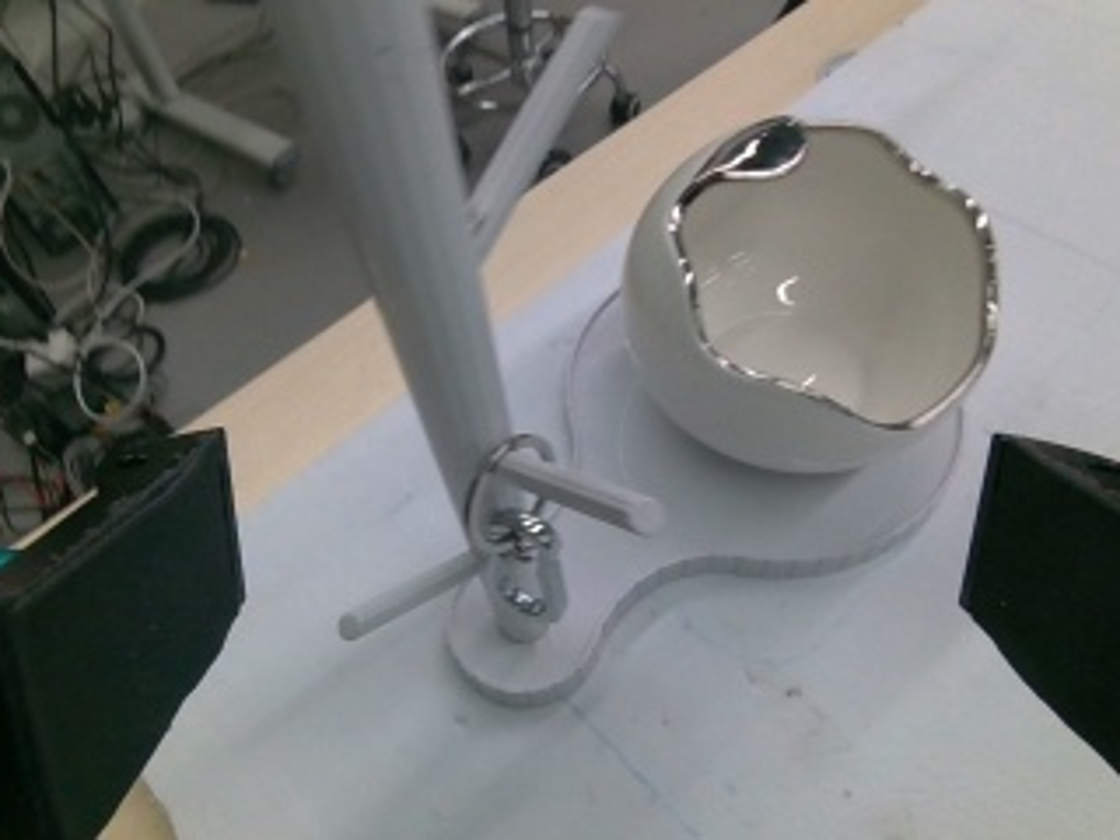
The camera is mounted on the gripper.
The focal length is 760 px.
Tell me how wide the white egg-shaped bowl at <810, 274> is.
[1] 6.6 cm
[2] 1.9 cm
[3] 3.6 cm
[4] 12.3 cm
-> 4
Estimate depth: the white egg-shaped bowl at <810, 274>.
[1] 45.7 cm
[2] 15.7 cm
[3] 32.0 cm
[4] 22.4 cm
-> 3
